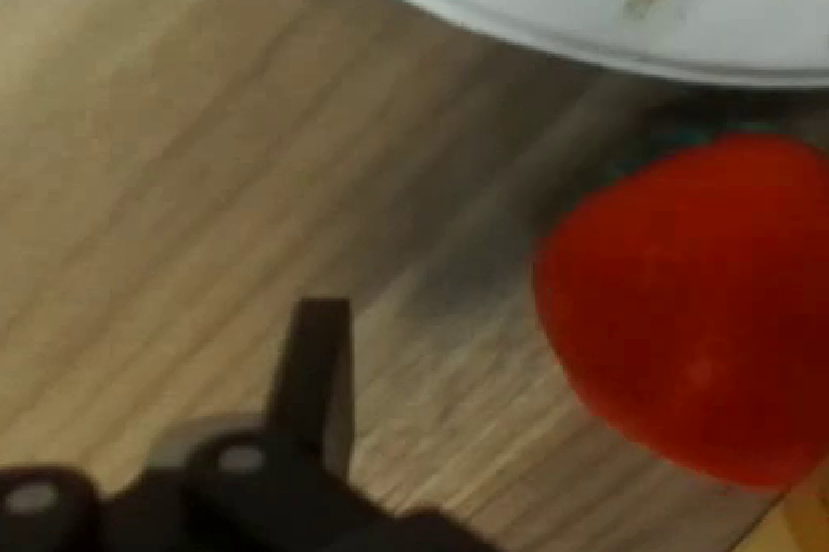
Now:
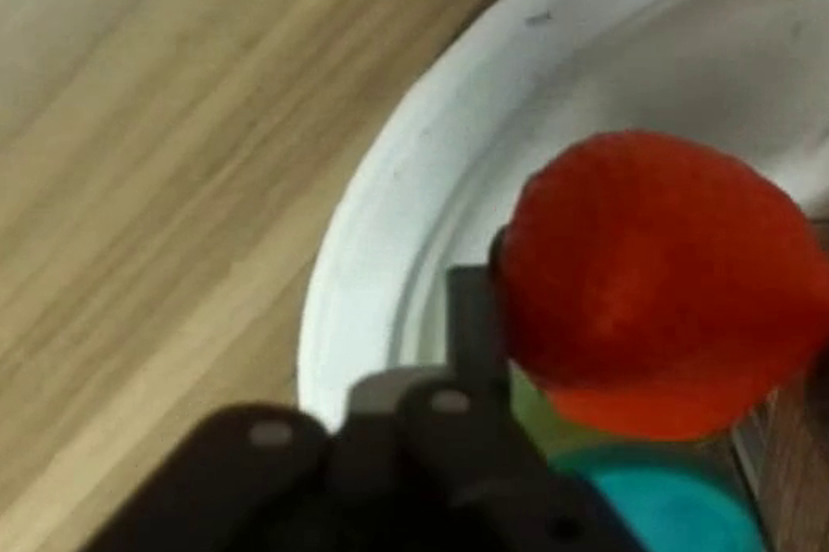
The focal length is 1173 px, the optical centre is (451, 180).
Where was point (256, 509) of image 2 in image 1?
on the gripper
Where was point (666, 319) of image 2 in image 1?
moved
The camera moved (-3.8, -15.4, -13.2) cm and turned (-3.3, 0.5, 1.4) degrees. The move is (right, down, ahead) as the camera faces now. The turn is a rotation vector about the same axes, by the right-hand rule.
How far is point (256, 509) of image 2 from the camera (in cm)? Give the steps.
Same point in image 1: it moves with the camera, so can't triangulate
Depth ≈ 10.5 cm
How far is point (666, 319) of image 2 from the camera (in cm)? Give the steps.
Same point in image 1: it moved, so can't triangulate
Depth ≈ 15.2 cm
